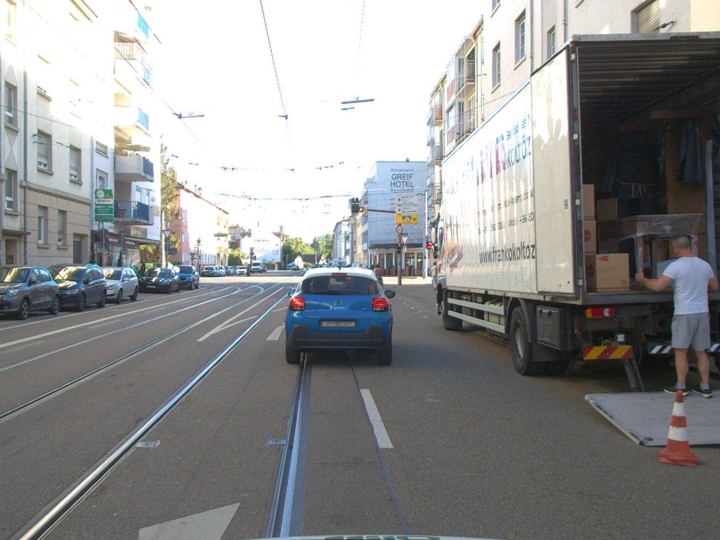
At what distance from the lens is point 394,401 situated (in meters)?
8.55

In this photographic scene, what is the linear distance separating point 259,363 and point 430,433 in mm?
5156

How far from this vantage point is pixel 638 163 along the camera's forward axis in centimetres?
1159

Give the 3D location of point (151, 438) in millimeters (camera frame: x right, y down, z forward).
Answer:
(-1886, 1459, 6543)

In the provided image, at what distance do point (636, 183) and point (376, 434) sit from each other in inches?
257

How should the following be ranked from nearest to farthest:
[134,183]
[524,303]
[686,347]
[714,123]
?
[686,347], [714,123], [524,303], [134,183]

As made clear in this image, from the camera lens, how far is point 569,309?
8975 mm

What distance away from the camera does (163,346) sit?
14.1 meters

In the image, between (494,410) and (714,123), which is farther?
(714,123)

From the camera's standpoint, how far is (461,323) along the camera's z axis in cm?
1760

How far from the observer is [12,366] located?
36.9ft

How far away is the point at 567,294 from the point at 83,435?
18.0ft

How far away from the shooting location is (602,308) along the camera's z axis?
27.4ft

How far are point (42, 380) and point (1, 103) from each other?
858 inches

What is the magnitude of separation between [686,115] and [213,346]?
911cm

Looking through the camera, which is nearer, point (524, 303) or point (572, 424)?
point (572, 424)

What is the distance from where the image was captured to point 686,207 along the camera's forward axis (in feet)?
34.0

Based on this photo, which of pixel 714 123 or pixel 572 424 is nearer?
pixel 572 424

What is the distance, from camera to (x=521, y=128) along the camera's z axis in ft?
34.8

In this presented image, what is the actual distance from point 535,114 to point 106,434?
630cm

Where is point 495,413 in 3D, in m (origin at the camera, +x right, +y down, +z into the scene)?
(1.49, 1.50, 8.05)

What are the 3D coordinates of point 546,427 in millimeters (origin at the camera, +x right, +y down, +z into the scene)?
(1879, 1514, 7397)

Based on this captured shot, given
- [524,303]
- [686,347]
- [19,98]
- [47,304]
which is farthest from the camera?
[19,98]
